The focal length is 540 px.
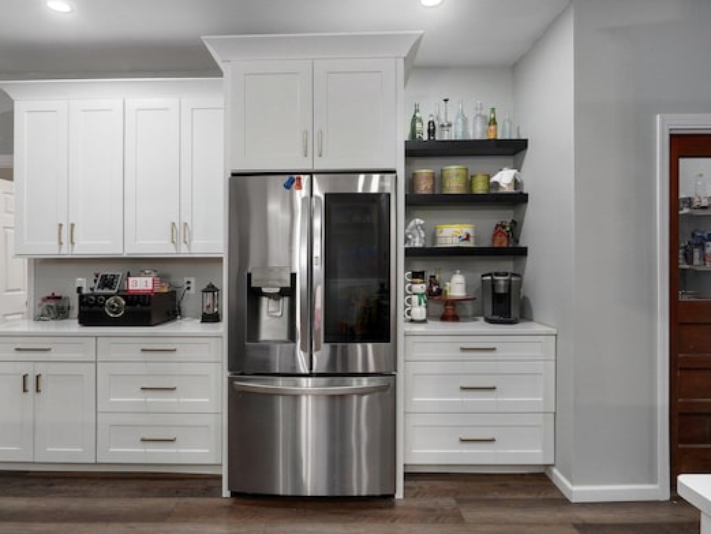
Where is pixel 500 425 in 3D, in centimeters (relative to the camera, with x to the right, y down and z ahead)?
(83, 91, 314)

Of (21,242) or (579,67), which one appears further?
(21,242)

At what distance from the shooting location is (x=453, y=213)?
12.6ft

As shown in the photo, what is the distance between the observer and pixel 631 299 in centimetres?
289

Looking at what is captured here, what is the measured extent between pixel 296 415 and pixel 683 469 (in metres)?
2.06

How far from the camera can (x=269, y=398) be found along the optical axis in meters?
2.81

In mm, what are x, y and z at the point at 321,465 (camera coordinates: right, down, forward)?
(-178, 1029, 2804)

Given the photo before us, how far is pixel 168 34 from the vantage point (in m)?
3.29

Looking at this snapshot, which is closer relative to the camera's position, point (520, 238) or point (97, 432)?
point (97, 432)

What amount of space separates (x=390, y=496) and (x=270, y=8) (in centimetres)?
274

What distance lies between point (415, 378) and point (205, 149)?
195 cm

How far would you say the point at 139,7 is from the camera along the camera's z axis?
294cm

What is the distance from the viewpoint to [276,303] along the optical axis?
2.86m

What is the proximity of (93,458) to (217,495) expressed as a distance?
0.79 meters

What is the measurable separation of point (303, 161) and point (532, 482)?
2.22 metres

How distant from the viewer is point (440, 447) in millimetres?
3152

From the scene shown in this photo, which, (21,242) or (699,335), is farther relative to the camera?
(21,242)

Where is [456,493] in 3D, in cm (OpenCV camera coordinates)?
(55, 124, 298)

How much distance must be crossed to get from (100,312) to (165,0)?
1823 millimetres

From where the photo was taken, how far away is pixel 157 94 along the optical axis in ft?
11.3

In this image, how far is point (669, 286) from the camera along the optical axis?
2.89 metres
